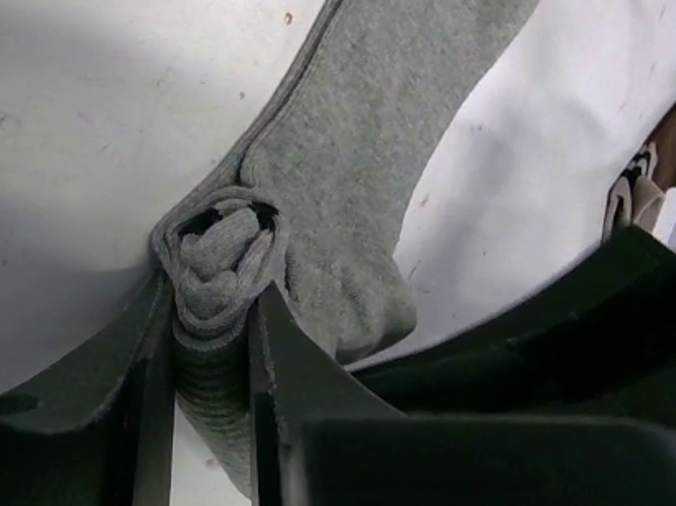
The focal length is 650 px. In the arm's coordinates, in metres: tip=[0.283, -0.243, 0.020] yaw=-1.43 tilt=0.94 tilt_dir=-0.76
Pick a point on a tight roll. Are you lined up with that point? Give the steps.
Tight roll: pixel (221, 257)
Where the gripper would land if it went straight down: (182, 271)
Offset right in the image: about -0.003 m
Offset up in the image: about 0.009 m
Image right, in the arm's axes = (cos(yaw), sin(yaw)) = (cos(-1.43), sin(-1.43)) = (0.140, -0.990)
Image up, in the arm's axes = (-sin(yaw), cos(yaw)) = (0.990, 0.140)
Move = offset right * image right + offset up * image up = -0.003 * (0.140, -0.990) + 0.009 * (0.990, 0.140) = (0.008, 0.004) m
Goal = tip + move = (0.283, -0.243) + (0.008, 0.004) = (0.291, -0.239) m
Length of the move = sqrt(0.008^2 + 0.004^2) = 0.009 m
Lined up (within 0.02 m)? 0.009 < 0.02, so yes
